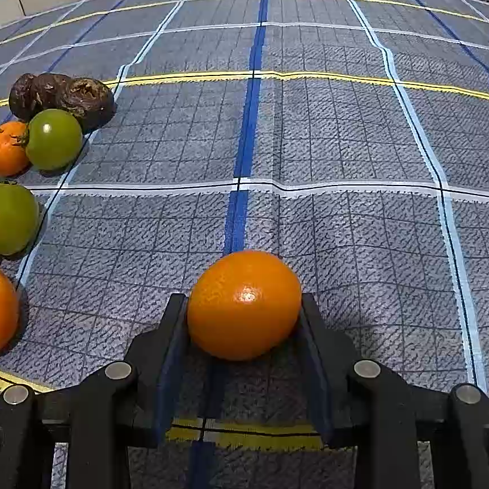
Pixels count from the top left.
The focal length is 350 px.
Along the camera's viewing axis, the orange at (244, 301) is 10 centimetres out.
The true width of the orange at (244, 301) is 4 centimetres.
